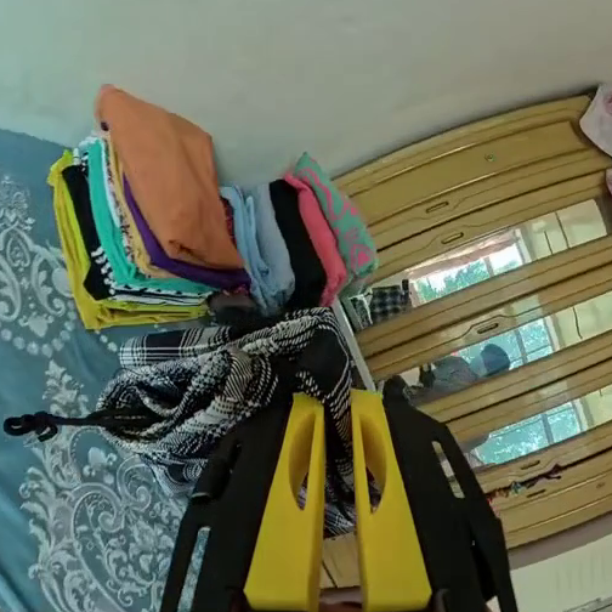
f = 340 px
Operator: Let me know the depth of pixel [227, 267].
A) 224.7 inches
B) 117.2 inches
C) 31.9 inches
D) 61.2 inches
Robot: C
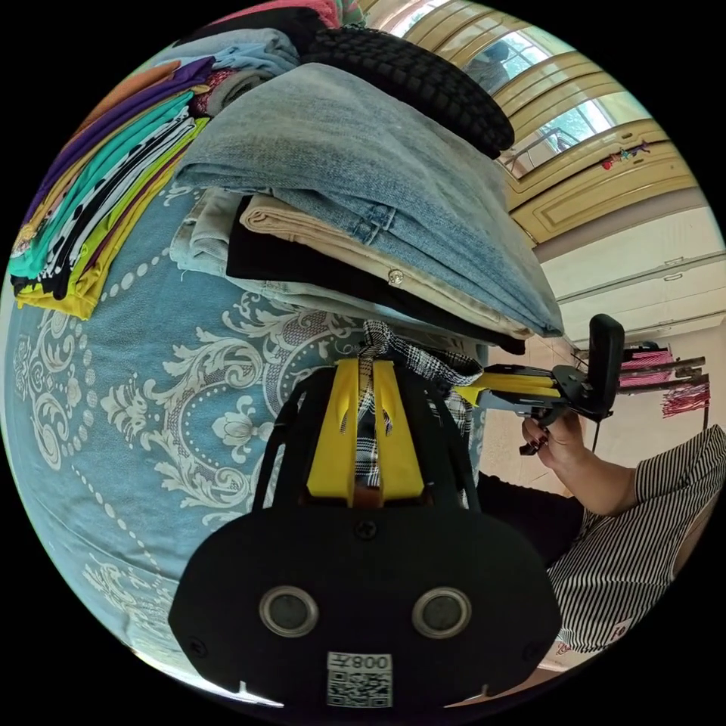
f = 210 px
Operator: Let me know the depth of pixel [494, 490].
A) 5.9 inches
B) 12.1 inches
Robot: B
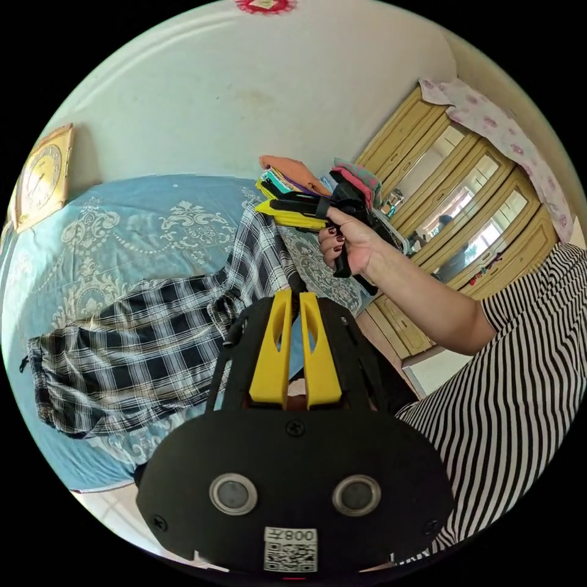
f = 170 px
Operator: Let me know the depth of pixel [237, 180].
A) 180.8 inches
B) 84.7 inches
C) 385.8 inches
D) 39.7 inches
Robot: D
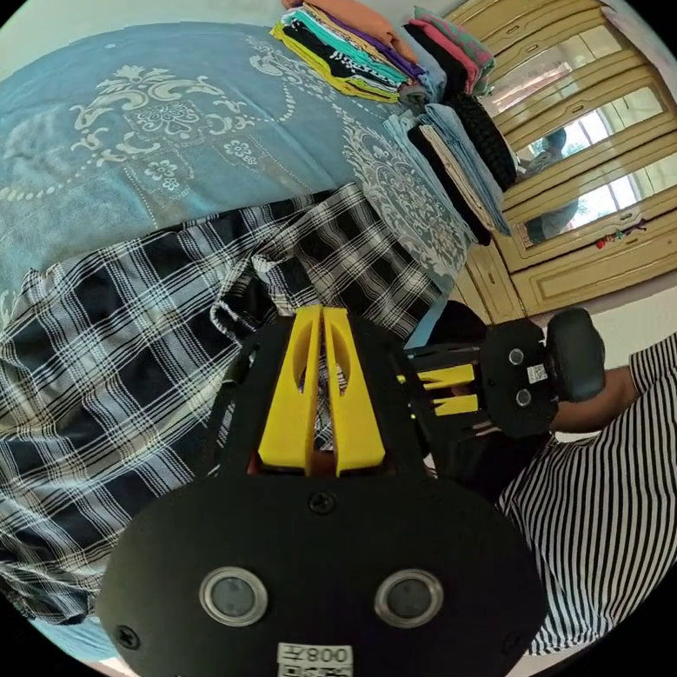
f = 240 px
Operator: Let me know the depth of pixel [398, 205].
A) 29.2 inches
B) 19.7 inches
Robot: B
